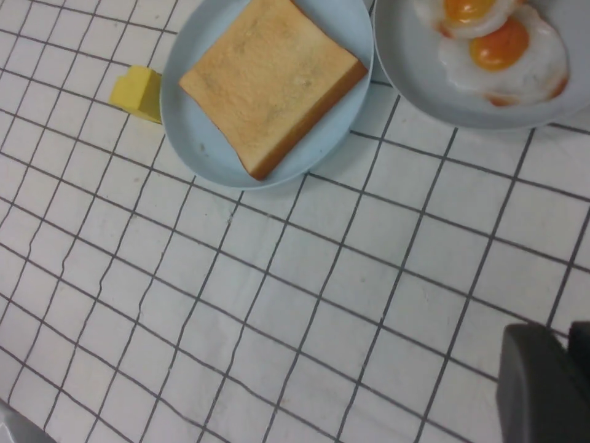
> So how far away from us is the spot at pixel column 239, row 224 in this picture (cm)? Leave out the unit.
43.9
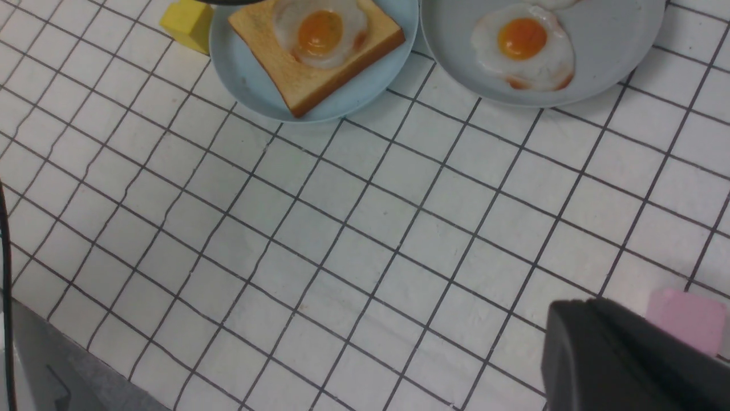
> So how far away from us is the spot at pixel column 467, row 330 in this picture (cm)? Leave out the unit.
38.3
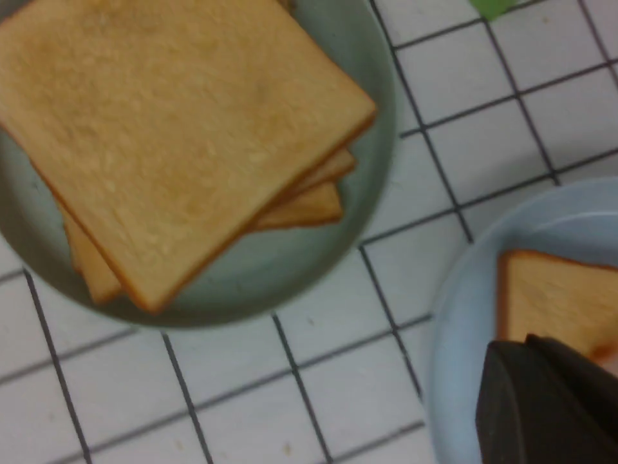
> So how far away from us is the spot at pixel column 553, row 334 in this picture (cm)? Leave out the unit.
24.1
